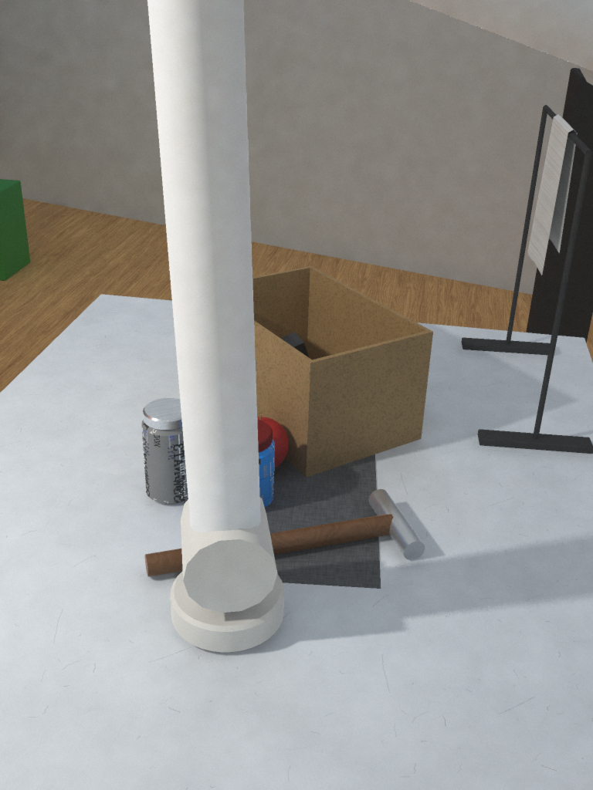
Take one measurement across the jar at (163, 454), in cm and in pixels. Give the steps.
True span: about 13.2 cm
Opposite edges: (159, 399), (167, 504)
Apparent span = sqrt((167 - 159)^2 + (504 - 399)^2) = 105 px
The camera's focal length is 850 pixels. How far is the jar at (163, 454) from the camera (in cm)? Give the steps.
Depth = focal length * true span / apparent span = 850 * 13.2 / 105 = 106.9 cm
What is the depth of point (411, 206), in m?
3.724
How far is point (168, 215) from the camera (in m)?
0.683
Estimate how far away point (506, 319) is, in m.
3.395
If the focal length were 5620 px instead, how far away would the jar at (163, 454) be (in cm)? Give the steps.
Depth = focal length * true span / apparent span = 5620 * 13.2 / 105 = 706.5 cm
